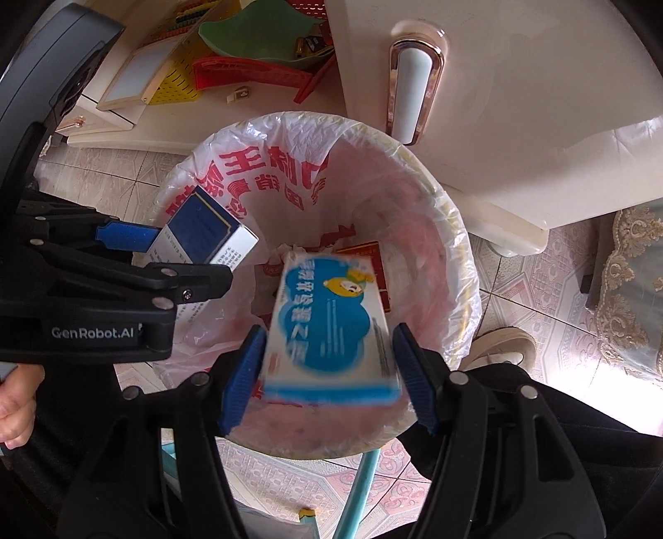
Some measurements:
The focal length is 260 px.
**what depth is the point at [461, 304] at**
14.4 cm

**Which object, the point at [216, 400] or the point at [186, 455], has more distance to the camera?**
The point at [216, 400]

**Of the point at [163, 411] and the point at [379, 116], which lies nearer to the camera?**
The point at [163, 411]

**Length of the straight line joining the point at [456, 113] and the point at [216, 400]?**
20.8 cm

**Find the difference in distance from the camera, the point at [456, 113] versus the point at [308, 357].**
3.7 cm

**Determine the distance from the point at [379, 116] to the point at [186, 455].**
25.0 cm

